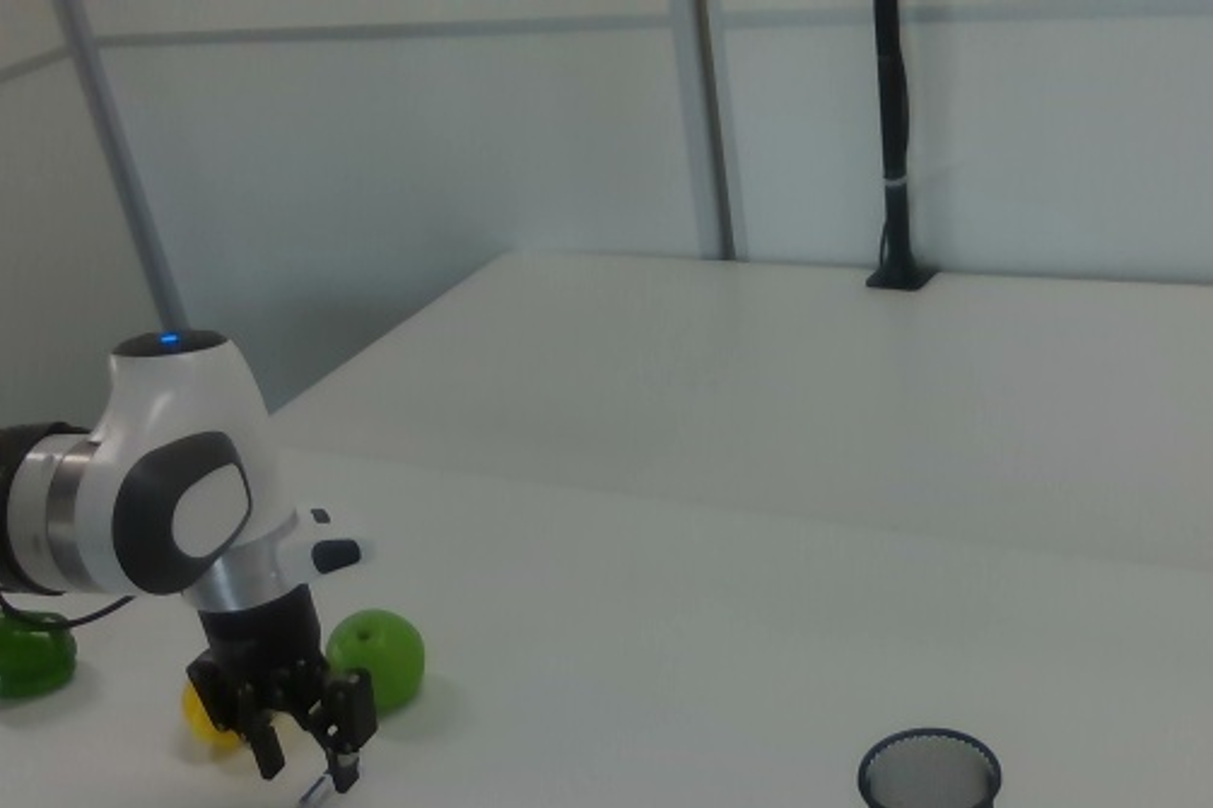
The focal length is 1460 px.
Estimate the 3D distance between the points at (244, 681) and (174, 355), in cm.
25.8
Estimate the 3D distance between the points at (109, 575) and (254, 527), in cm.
11.9
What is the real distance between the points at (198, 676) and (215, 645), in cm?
7.5
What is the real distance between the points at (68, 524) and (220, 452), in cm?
9.8
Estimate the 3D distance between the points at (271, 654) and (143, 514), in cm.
18.7
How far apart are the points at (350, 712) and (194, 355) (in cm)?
27.4
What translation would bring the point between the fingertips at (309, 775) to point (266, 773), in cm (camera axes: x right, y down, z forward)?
-3.3, -0.2, 0.1
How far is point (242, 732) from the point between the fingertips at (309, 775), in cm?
6.0
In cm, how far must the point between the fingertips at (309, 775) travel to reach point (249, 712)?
7.4
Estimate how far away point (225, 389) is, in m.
0.912
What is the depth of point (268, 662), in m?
1.005
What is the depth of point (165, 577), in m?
0.864
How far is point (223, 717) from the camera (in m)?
1.083
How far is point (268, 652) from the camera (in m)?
1.002
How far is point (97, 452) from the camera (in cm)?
85.6
